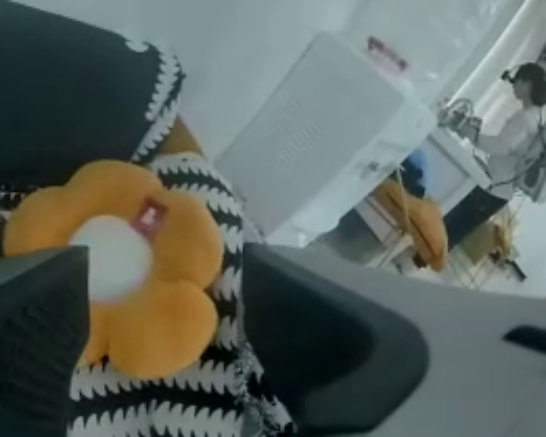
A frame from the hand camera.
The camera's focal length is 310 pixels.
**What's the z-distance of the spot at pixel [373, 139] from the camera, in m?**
0.685 m

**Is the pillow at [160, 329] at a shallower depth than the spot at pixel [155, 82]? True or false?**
true

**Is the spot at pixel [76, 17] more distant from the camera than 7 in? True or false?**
true

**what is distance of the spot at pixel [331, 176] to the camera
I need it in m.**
0.749 m

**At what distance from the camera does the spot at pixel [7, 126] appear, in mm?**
341 mm

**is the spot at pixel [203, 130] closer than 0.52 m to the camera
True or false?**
false

